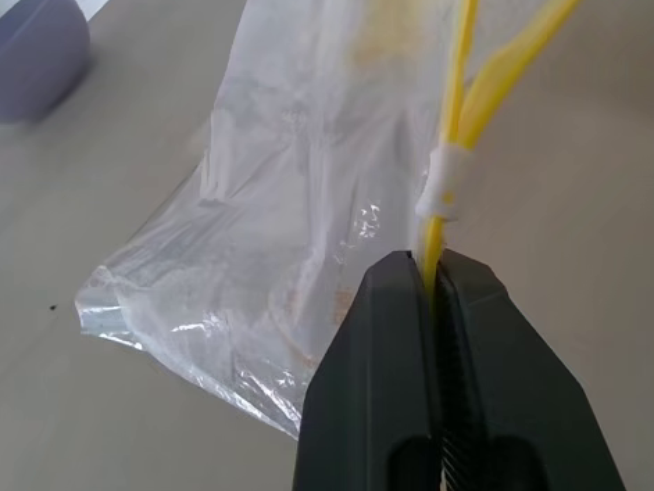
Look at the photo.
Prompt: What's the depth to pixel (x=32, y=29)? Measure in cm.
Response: 41.1 cm

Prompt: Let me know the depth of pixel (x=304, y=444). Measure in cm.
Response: 6.3 cm

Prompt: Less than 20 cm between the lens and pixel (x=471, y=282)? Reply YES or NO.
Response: YES

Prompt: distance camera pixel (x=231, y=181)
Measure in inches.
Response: 7.9 in

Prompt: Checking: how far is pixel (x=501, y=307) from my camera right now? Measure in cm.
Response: 7.4 cm

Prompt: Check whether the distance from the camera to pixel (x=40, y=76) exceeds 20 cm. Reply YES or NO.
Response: YES

